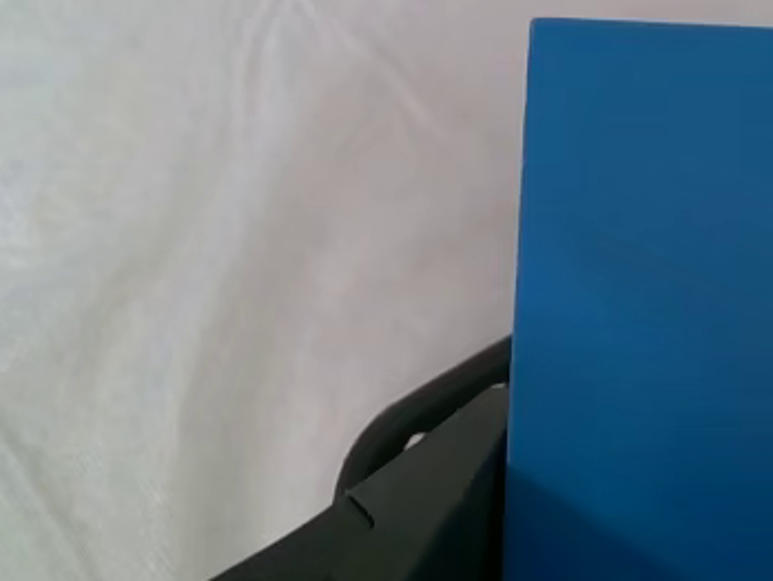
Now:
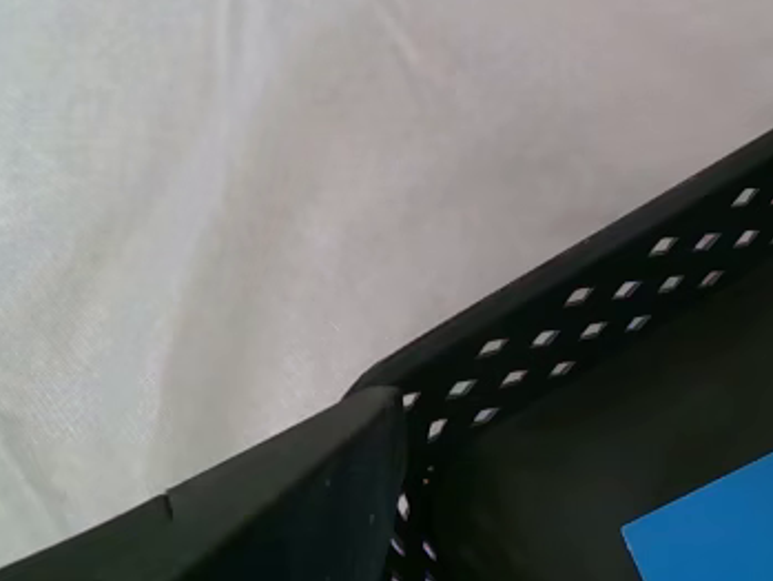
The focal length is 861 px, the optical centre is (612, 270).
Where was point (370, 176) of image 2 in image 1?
[379, 226]
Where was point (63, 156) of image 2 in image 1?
[86, 202]
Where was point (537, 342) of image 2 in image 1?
moved
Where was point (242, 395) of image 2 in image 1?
[255, 432]
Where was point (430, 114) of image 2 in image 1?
[436, 168]
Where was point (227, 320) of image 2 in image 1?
[241, 360]
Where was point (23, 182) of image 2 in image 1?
[47, 227]
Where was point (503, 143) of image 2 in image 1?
[504, 196]
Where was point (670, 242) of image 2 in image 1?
moved
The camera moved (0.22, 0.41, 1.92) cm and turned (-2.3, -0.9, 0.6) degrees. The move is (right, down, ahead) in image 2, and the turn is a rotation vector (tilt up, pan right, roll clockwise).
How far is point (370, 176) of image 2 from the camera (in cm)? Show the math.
In image 1: (379, 226)
Lens distortion: small
Without the rotation = (379, 226) rotated by (2.3, 0.9, -0.6) degrees = (392, 194)
Disparity in x = 392 - 370 = 22 px
Pixels from centre = 392 - 612 = -220 px
Depth = (focal length · move right - pixels from centre · move ahead) / disparity = (861 · 0.22 - (-220) · 1.92) / 22 = (189.42 - (-422.4)) / 22 = 611.82 / 22 = 27.8 cm
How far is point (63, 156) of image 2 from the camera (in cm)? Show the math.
In image 1: (86, 202)
Lens distortion: small
Without the rotation = (86, 202) rotated by (2.3, 0.9, -0.6) degrees = (102, 173)
Disparity in x = 102 - 63 = 39 px
Pixels from centre = 102 - 612 = -510 px
Depth = (focal length · move right - pixels from centre · move ahead) / disparity = (861 · 0.22 - (-510) · 1.92) / 39 = (189.42 - (-979.2)) / 39 = 1168.62 / 39 = 30.0 cm
